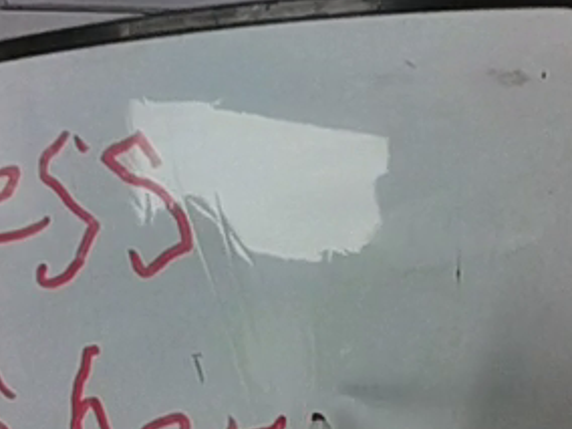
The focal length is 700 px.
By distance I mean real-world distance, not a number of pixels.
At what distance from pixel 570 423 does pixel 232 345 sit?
0.271 feet

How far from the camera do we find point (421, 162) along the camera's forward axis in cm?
14.8

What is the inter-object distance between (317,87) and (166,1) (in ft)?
2.011

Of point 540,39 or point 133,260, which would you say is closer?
point 540,39

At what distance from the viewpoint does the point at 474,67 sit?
0.143 m

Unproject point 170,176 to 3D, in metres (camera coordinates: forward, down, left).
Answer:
(0.160, -0.009, 0.027)

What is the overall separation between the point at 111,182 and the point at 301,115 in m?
0.049

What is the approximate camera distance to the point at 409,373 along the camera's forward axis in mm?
155

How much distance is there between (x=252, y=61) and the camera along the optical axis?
0.153m

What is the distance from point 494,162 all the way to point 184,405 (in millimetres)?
95

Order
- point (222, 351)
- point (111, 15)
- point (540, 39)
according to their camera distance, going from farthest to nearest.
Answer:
point (111, 15)
point (222, 351)
point (540, 39)

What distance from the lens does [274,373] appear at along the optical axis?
16.1 cm

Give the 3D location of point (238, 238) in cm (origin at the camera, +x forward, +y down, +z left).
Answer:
(15.9, 0.6, 1.1)

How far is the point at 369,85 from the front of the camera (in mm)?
149

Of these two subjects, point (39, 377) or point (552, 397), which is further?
point (39, 377)

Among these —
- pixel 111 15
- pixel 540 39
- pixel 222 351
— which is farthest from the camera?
pixel 111 15

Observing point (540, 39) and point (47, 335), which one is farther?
point (47, 335)

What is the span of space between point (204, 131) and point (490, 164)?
64 mm

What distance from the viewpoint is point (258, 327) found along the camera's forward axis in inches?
6.33

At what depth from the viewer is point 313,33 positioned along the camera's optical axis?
0.149 m

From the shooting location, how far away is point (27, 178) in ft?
0.553

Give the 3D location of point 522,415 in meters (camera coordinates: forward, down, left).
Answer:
(0.151, 0.047, -0.055)
